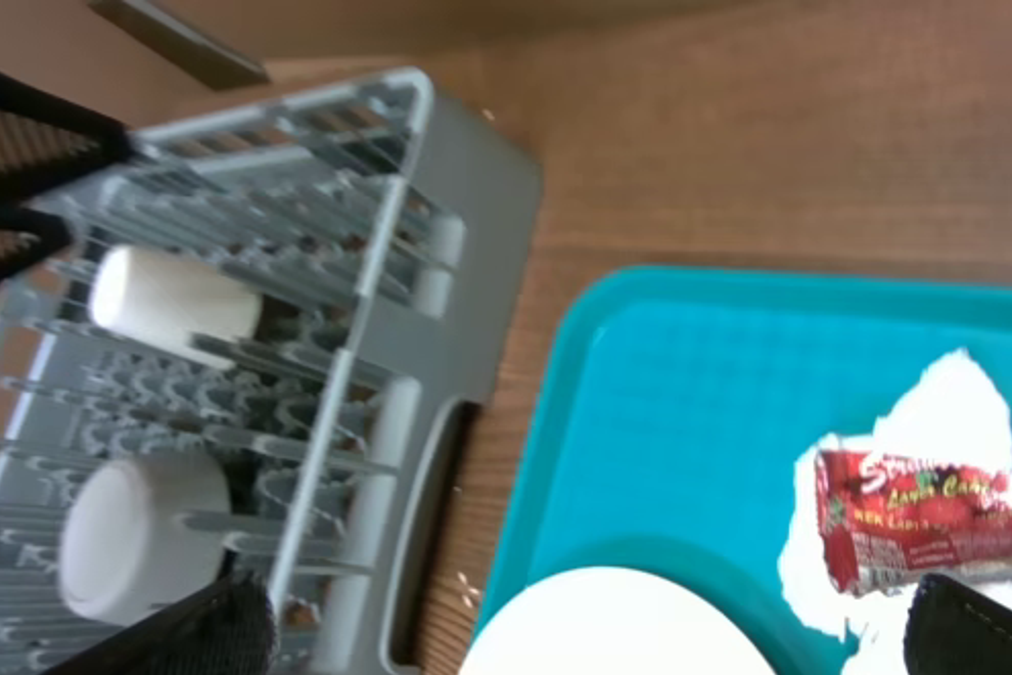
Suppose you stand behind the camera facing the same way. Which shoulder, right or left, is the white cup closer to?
left
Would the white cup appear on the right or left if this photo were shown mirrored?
right
